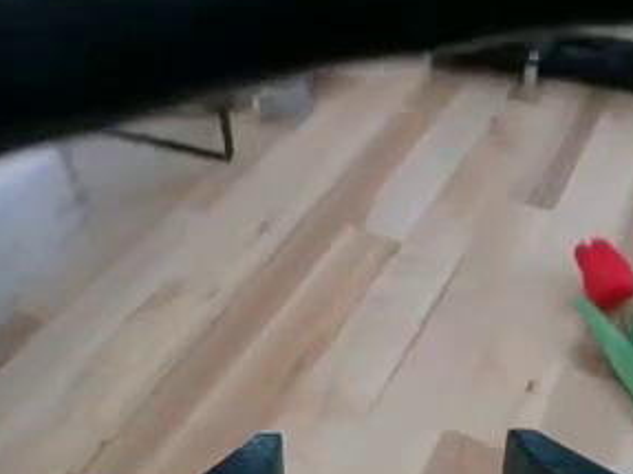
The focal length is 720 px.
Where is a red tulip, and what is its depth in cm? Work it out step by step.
Position in the image: (607, 274)
Opposite edges: (589, 241), (621, 304)
Span in pixels = √((621 − 589)² + (304 − 241)²) = 71 px
Physical span ≈ 4.6 cm
Depth = focal length × physical span / span in pixels = 720 × 4.6 / 71 = 46.6 cm
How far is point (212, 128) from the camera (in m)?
0.637
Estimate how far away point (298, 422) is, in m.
0.402
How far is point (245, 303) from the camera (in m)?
0.474
